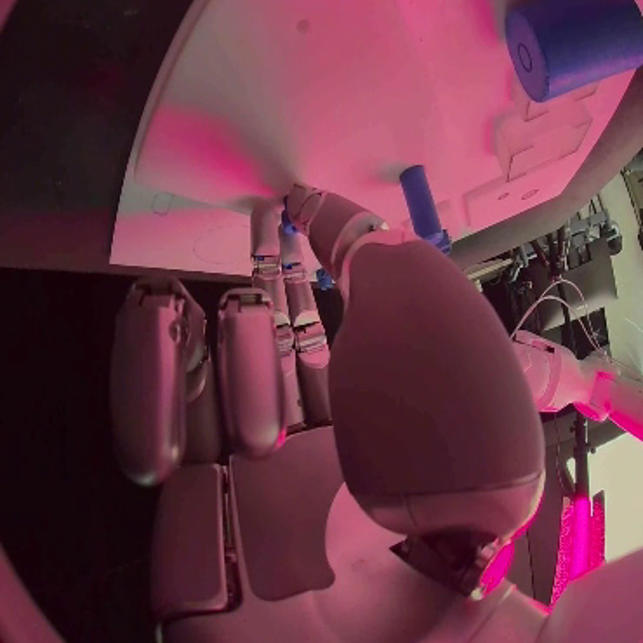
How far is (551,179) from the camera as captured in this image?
0.160 metres

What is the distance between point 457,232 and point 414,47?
25.1 cm

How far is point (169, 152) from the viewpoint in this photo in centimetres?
8.3

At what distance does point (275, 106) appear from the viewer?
7.9 centimetres

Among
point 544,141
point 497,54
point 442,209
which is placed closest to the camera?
point 497,54

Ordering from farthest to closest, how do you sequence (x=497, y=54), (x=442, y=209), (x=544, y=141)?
(x=442, y=209)
(x=544, y=141)
(x=497, y=54)

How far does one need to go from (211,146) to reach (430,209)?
11.4 centimetres

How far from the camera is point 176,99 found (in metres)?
0.063

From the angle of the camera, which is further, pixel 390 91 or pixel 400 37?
pixel 390 91

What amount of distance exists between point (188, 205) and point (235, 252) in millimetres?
72

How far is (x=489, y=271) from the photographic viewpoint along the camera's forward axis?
1500 millimetres

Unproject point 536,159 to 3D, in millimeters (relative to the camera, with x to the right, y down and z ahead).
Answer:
(149, -88, 101)

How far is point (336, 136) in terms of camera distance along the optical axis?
10.1 centimetres

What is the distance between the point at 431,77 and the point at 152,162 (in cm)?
13.3

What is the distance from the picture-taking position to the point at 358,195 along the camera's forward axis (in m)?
0.153

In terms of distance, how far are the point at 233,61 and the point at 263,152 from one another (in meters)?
0.044

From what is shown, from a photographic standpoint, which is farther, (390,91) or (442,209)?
(442,209)

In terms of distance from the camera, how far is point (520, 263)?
1.152 m

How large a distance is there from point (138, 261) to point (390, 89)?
210 mm

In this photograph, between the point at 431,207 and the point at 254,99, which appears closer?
the point at 254,99

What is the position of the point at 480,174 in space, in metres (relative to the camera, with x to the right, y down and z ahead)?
(0.133, -0.097, 0.150)

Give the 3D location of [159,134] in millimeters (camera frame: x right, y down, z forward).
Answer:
(-71, -60, 73)

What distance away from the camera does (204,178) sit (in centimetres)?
10.5
